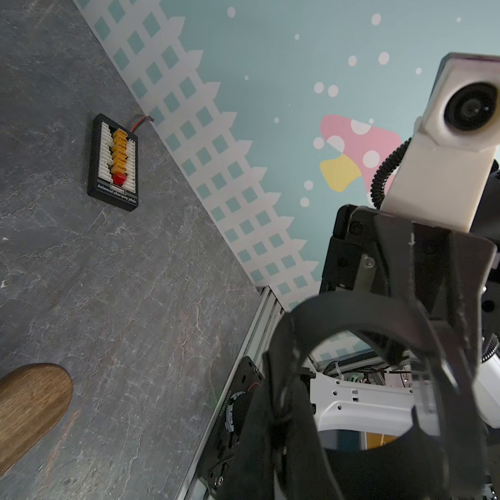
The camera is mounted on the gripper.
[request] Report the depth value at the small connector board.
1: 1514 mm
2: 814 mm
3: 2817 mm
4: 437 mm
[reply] 4: 437 mm
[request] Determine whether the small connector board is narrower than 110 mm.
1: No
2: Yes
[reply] 2: Yes
